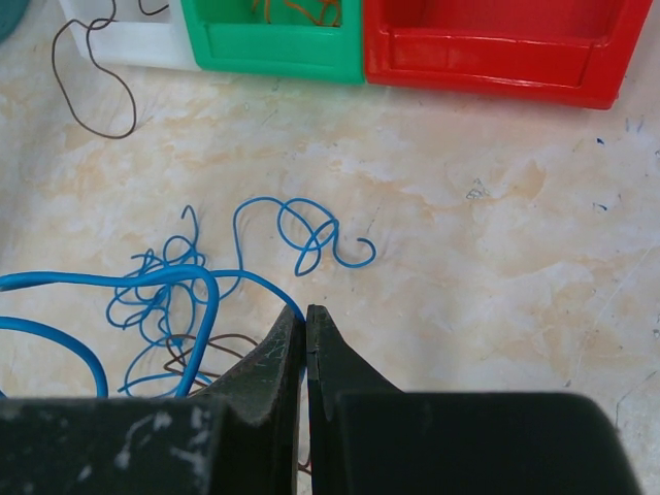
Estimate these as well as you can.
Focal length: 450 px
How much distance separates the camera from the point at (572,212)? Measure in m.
0.218 m, roughly.
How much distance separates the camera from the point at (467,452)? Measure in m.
0.031 m, roughly.
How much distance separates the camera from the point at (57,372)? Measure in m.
0.312 m, roughly.
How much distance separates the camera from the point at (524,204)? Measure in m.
0.227 m, roughly.
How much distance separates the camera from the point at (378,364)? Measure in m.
0.233 m, roughly.
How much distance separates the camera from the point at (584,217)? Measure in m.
0.216 m, roughly.
